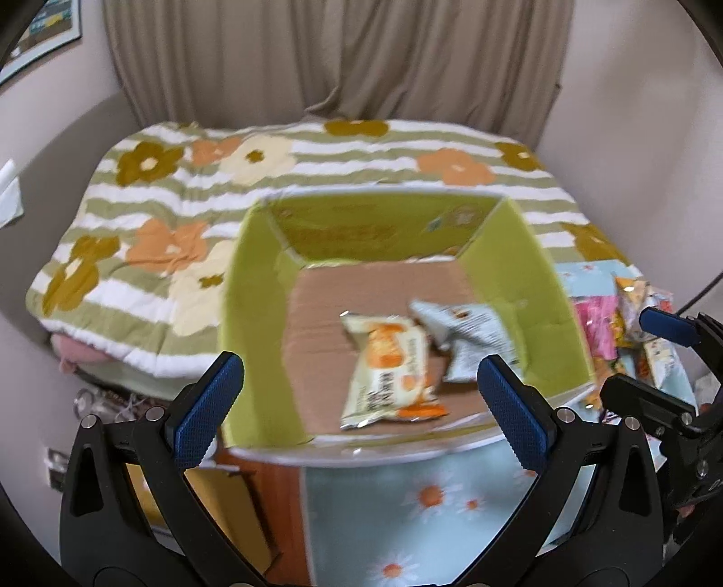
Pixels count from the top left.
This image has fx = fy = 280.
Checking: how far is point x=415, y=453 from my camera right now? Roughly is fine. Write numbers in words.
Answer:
Fifteen centimetres
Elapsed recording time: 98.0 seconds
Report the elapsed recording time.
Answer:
98.0 seconds
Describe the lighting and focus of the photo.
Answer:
The scene is evenly lit indoors, and the image is slightly soft.
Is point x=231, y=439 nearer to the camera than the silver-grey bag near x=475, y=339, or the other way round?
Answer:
Point x=231, y=439
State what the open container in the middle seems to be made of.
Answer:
Cardboard
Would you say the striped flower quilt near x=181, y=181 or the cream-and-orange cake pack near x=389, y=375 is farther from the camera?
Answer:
The striped flower quilt
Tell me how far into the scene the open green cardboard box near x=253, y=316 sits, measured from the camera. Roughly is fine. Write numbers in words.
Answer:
Twenty-six centimetres
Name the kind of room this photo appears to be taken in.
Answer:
A bedroom
